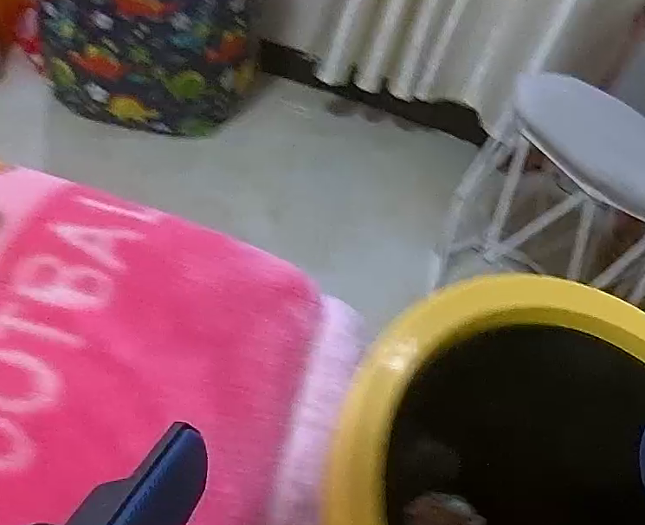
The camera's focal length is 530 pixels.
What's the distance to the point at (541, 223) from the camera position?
27.8 in

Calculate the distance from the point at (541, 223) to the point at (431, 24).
25.2 in

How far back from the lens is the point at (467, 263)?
42.2 in

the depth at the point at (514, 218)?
46.4 in

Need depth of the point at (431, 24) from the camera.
43.9 in

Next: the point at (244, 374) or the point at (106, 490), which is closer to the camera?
the point at (106, 490)

